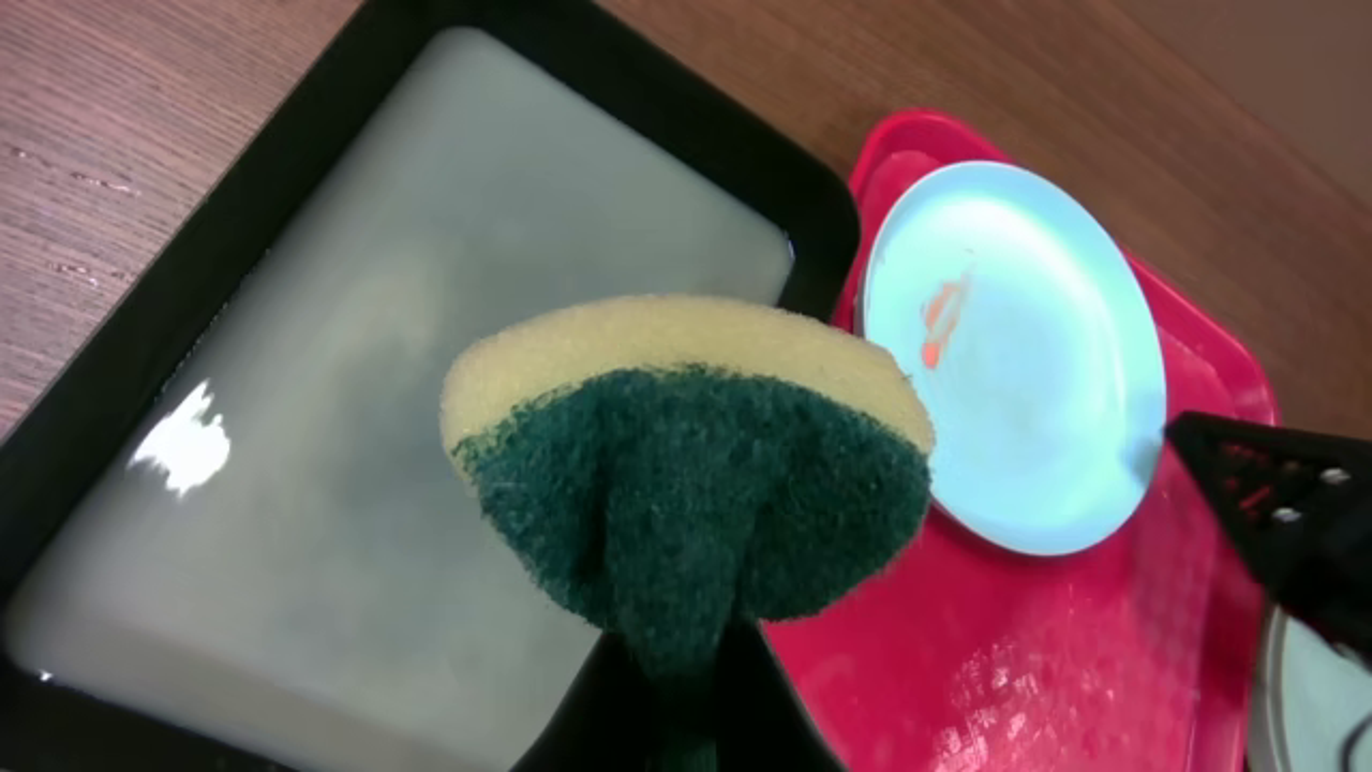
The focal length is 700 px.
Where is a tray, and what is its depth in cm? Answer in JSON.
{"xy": [997, 661], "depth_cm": 30.0}
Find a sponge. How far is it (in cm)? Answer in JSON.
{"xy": [689, 438], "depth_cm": 7.2}
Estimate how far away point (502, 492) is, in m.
0.073
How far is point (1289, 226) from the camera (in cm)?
45.4
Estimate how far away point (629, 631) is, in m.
0.078
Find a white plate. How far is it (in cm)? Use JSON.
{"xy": [1008, 314], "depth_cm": 33.8}
